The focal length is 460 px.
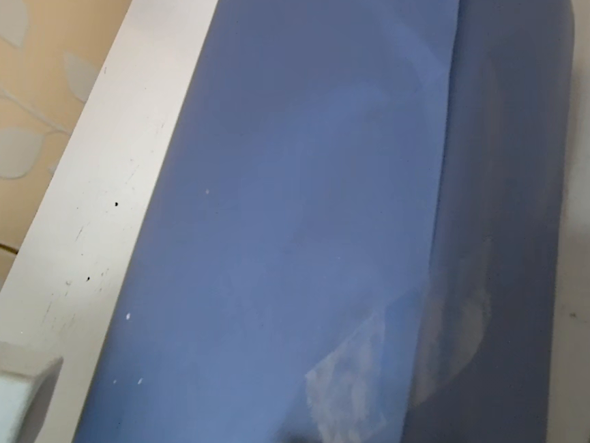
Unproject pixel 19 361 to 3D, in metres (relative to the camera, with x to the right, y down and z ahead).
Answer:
(-0.092, 0.045, 0.173)

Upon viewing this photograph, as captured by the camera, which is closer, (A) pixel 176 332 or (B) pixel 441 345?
(B) pixel 441 345

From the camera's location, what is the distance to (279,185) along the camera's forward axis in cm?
13.2

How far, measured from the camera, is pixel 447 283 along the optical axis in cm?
9.1

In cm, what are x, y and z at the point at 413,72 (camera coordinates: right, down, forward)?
(3.0, -3.4, 10.9)

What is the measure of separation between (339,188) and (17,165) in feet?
1.974

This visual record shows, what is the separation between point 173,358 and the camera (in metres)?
0.140

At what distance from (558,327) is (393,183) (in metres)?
0.076

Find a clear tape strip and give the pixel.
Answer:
(348,394)

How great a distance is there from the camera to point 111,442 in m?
0.148

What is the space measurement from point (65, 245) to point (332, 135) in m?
0.401

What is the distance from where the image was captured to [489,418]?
94mm

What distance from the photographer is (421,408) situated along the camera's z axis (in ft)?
0.276

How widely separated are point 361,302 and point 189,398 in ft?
0.193

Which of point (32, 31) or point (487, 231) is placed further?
point (32, 31)

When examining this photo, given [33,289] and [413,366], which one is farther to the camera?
[33,289]

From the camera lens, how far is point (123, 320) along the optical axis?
0.559 feet

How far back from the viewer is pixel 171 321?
0.148 metres
